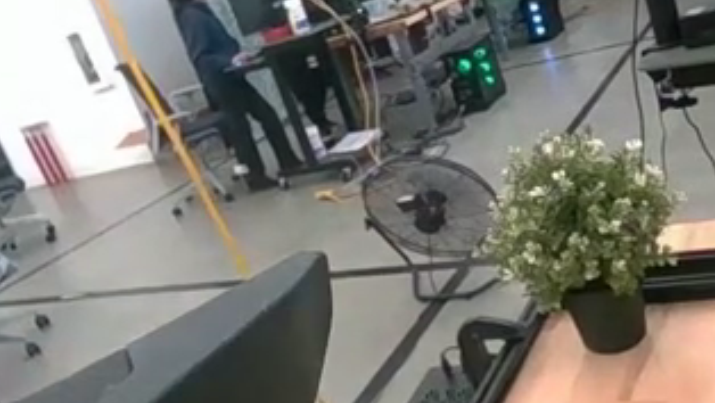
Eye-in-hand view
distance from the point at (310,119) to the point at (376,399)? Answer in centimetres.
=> Somewhere around 313 cm.
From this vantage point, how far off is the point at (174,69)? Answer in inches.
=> The point at (174,69) sits about 244 in away.
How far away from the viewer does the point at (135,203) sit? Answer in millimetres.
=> It's 6267 mm away.
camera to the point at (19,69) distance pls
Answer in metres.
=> It's roughly 6.41 m from the lens.
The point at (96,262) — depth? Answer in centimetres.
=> Looks like 533 cm.
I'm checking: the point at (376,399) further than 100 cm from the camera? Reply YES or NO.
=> YES
